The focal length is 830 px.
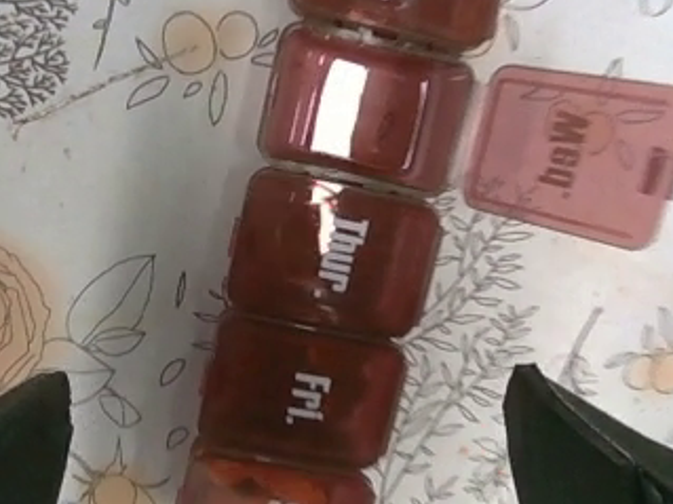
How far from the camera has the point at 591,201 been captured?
146mm

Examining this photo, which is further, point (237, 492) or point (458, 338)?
point (458, 338)

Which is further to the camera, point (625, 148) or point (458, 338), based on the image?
point (458, 338)

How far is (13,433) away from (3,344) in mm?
66

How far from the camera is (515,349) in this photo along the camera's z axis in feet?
0.64

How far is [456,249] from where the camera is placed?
188mm

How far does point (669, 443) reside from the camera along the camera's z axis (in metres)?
0.20

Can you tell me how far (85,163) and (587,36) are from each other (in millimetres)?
112

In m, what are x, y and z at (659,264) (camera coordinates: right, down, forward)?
(0.075, 0.003, 0.196)

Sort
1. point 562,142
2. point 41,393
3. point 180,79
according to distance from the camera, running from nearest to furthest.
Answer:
point 41,393
point 562,142
point 180,79

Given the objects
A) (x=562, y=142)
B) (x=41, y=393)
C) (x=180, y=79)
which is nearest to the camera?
(x=41, y=393)

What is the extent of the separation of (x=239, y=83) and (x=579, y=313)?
0.09 m

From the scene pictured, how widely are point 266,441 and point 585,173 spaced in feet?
0.26

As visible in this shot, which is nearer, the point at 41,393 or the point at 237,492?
the point at 41,393

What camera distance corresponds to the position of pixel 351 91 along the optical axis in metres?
0.16

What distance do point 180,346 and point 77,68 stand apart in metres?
0.06

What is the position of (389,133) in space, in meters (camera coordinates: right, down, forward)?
(0.010, -0.022, 0.159)

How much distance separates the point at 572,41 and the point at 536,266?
50mm

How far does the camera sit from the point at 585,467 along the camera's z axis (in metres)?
0.11

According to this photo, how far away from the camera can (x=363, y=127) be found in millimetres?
158

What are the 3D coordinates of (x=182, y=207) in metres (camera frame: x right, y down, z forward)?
(-0.033, -0.009, 0.178)

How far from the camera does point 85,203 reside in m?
0.17

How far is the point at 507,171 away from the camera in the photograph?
6.17 inches
